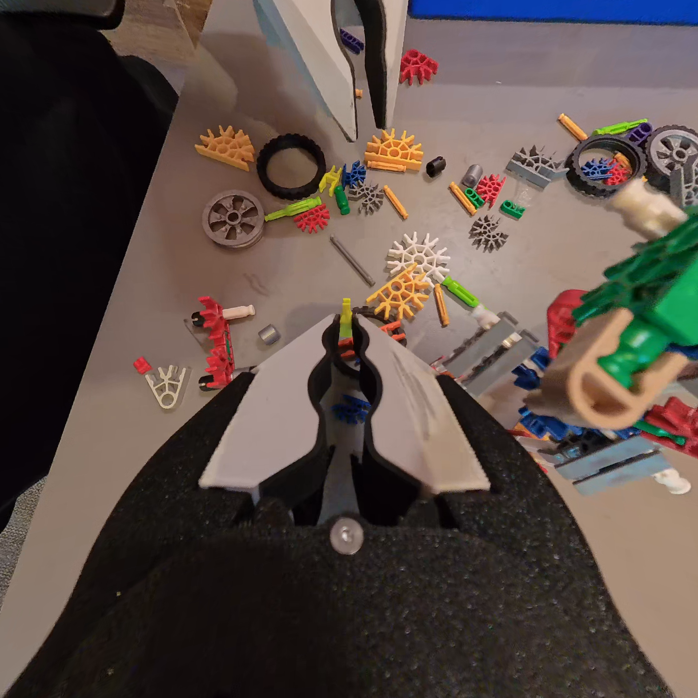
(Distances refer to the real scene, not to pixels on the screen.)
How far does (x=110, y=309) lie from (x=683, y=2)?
0.435m

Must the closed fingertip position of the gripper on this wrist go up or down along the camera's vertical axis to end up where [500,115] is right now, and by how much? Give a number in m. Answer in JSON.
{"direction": "up", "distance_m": 0.147}

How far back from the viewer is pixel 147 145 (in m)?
0.213

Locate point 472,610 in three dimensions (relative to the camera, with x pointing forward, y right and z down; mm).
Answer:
(43, 18, 38)

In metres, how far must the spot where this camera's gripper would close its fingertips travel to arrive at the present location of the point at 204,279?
0.098

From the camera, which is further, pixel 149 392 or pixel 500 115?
pixel 500 115

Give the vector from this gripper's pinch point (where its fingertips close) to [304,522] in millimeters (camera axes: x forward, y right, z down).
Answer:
(2, -24, 106)

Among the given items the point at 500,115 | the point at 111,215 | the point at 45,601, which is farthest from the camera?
the point at 500,115

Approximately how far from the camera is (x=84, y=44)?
0.199 metres

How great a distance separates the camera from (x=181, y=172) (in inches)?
7.65

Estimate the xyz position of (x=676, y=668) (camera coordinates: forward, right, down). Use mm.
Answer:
(142, 159, 155)

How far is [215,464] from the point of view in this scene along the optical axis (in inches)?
2.65

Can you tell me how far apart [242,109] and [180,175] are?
0.213ft

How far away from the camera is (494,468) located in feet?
0.221

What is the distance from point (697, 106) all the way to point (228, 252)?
1.105 ft

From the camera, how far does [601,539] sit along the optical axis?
0.502 feet

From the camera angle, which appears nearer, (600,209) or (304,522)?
(304,522)

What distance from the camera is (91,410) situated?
16.5 centimetres

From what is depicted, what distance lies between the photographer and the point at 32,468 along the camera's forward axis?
168 mm

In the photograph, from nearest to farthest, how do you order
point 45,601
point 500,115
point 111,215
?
1. point 45,601
2. point 111,215
3. point 500,115

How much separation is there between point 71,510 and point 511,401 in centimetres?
24.6

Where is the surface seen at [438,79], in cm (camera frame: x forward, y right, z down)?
(20.9, 6.4, -19.2)

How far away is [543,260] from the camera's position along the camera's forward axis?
183 mm

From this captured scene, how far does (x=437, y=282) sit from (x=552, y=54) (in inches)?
7.84

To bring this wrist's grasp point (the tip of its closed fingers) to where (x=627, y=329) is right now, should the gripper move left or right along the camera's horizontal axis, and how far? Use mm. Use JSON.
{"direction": "right", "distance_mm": 36}

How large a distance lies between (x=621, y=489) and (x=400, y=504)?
6.41 inches
